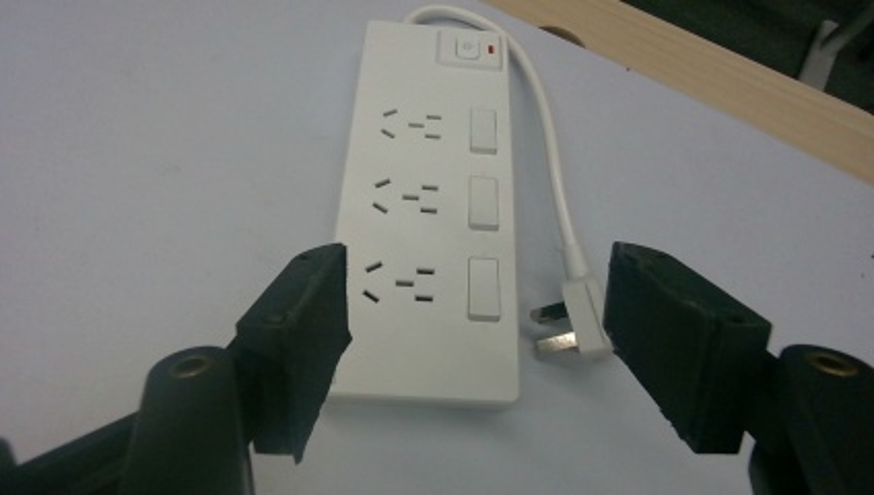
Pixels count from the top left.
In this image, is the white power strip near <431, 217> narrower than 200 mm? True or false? True.
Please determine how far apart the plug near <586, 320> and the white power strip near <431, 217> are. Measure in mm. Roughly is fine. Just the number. 83
